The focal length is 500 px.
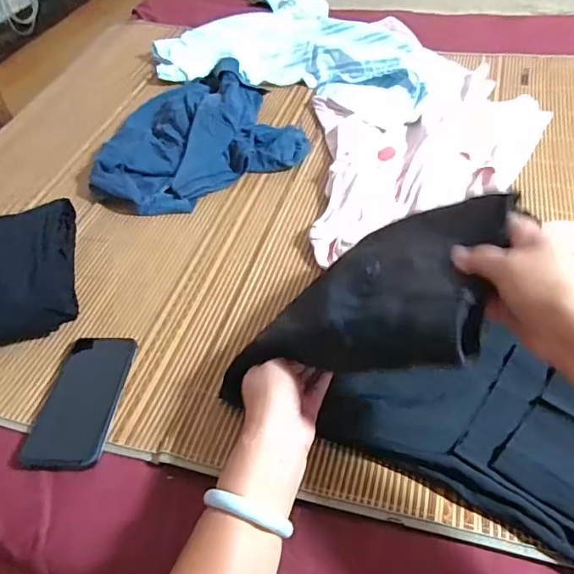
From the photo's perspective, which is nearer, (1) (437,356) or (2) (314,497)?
(1) (437,356)

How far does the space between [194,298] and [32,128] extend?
0.524 metres

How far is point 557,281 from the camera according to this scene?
0.323 metres

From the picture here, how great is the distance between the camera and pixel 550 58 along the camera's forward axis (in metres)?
1.013

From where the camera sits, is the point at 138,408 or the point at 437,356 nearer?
the point at 437,356

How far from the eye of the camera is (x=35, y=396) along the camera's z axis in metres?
0.546

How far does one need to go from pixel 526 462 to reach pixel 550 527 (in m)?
0.059

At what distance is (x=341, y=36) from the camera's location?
1.035 meters

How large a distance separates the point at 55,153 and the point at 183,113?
0.227 metres

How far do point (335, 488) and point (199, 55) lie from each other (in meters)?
0.901

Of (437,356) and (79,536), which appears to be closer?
(437,356)

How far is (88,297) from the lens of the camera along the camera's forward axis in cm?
63.3

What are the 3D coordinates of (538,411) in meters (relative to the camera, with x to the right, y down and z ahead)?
(0.251, 0.125, 0.483)

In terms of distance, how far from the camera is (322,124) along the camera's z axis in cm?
90.0

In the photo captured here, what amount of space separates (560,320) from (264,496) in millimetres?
251

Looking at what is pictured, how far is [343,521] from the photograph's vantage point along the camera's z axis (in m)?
0.431

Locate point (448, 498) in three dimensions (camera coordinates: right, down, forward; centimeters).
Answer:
(14.8, 19.4, 43.7)

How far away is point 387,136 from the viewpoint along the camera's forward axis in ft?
2.824

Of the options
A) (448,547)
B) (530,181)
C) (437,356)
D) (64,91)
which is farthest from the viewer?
(64,91)

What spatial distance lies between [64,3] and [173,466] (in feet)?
7.987

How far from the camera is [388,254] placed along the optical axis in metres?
0.469

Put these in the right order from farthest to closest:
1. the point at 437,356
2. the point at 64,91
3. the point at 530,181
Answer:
1. the point at 64,91
2. the point at 530,181
3. the point at 437,356

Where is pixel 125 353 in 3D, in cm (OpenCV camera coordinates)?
(-18.6, 7.8, 57.5)
